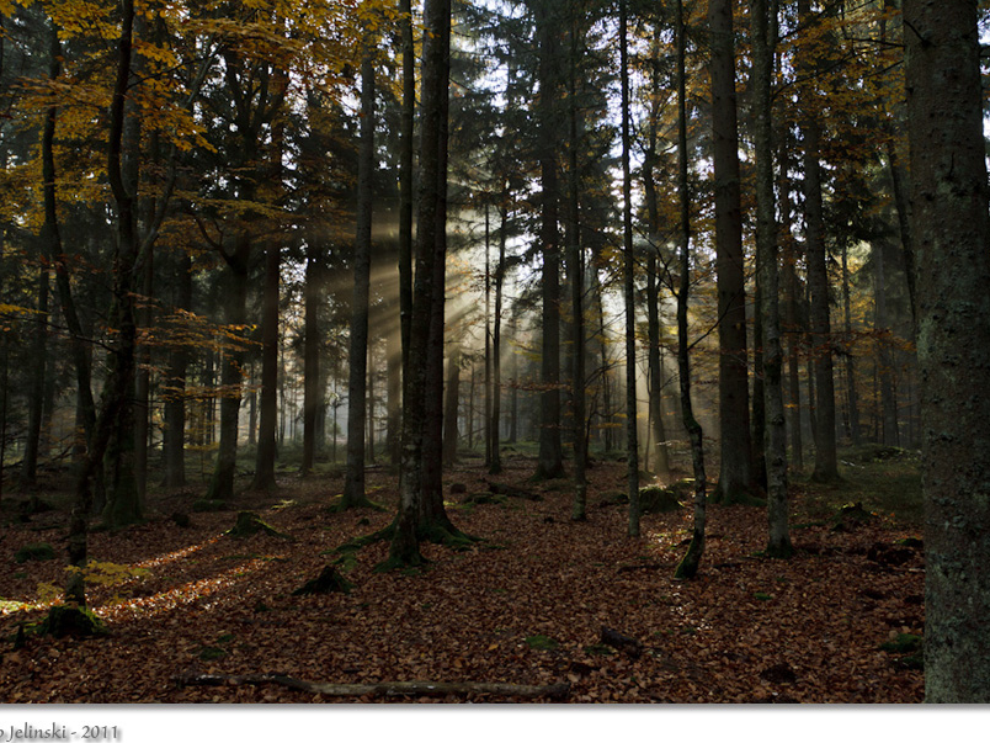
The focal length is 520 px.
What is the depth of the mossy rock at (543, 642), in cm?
513.7
